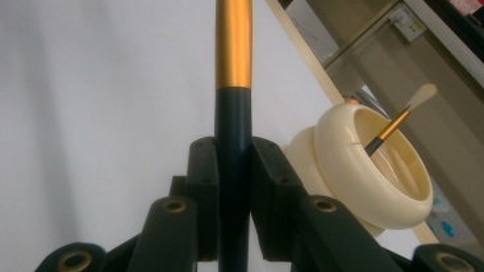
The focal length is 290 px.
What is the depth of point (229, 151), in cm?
8.7
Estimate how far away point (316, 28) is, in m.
2.323
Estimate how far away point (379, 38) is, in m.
1.425
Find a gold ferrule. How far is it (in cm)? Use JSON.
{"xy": [233, 66], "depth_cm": 8.5}
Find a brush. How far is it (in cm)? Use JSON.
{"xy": [426, 92], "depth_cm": 22.1}
